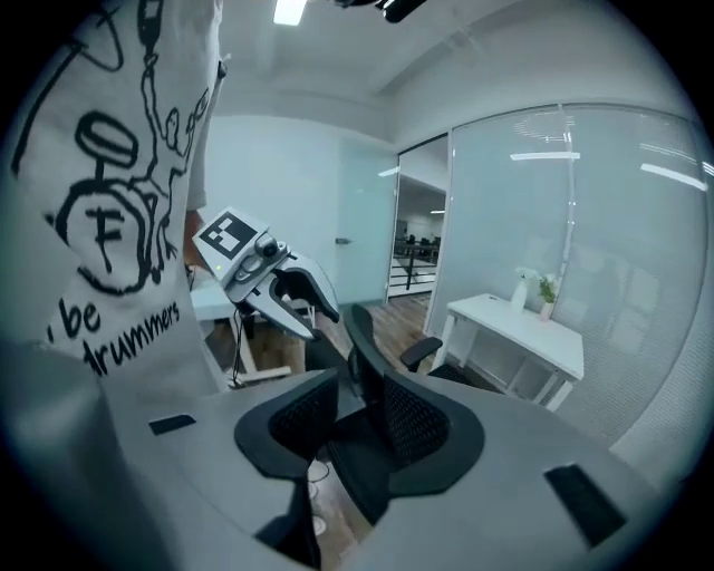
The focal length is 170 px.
Question: how far away is point (354, 233) from the camera in this shot
Give it in centimetres. A rough figure will do.
Answer: approximately 196 cm

Question: Range to point (304, 136), in centimetres? A rough figure will do.
Answer: approximately 140 cm

Question: Compute the norm of the vector from point (287, 259) to point (354, 233). Give it in centimetres. A rough figure will do.
Answer: approximately 184 cm

Question: Depth ordering question: point (287, 259) in front of point (452, 218) relative to the camera? (Y/N)
Answer: Y

